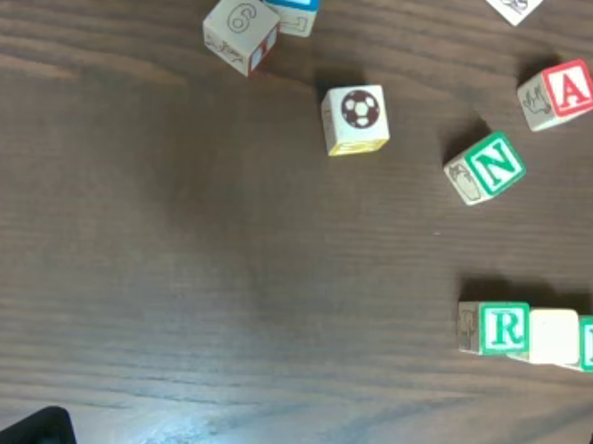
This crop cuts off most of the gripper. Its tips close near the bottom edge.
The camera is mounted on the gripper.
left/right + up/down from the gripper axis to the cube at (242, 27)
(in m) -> 0.046 metres left, 0.051 metres up
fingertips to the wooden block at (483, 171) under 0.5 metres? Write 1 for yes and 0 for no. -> 1
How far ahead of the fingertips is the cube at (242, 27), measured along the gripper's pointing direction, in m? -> 0.240 metres
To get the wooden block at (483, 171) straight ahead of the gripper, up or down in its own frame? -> down
